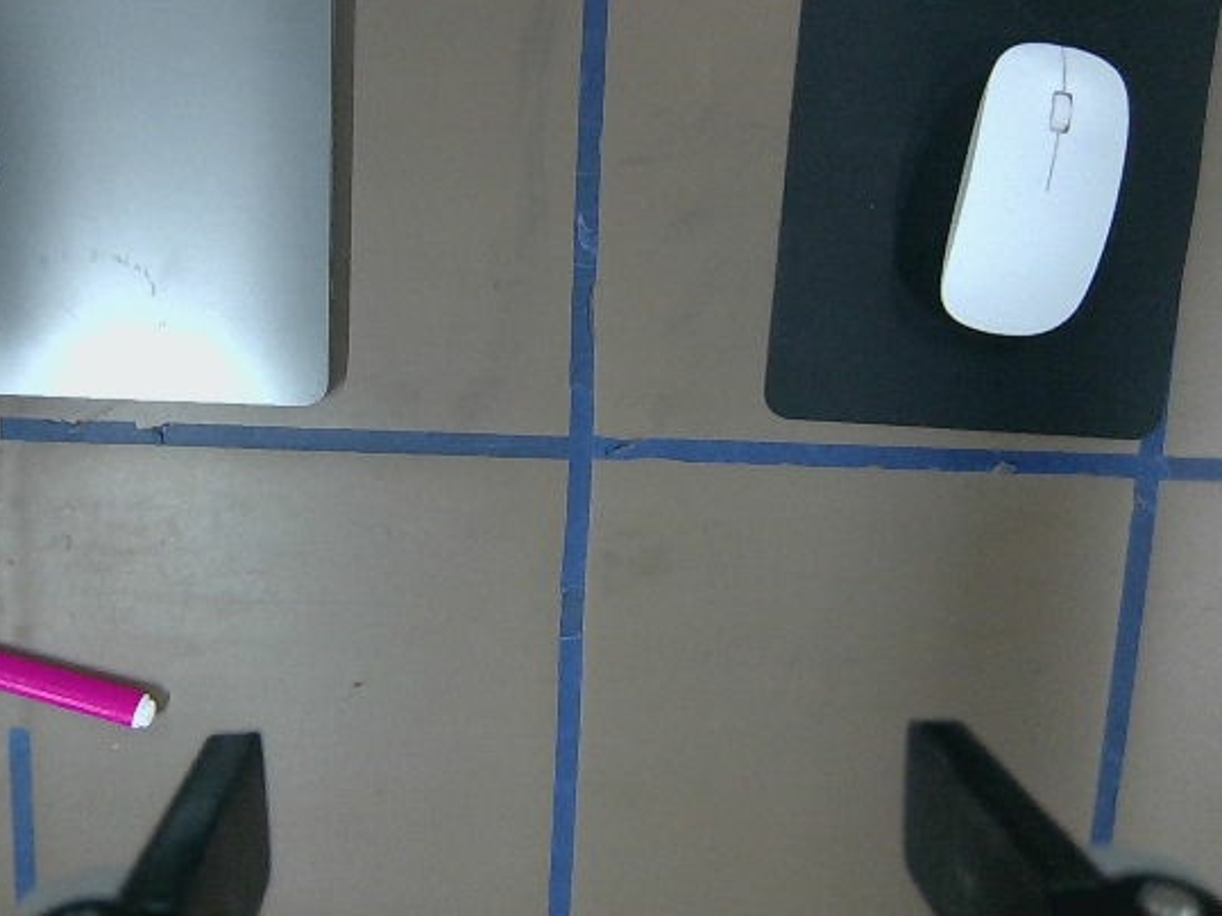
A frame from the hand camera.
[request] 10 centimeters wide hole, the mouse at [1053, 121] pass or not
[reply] Yes
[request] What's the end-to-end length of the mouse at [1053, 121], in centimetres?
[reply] About 11.2 centimeters
